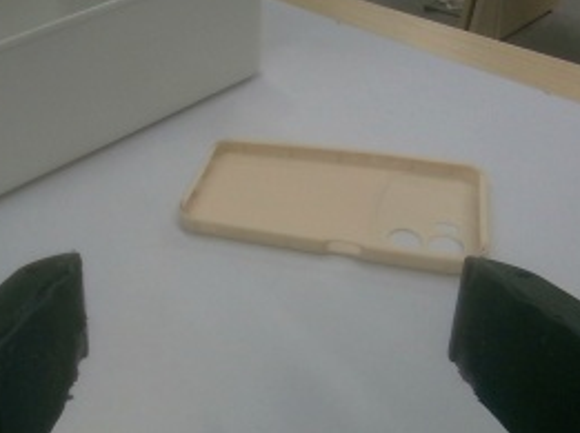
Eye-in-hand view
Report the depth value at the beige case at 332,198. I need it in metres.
0.289 m
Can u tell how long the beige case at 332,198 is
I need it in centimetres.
17.0 cm
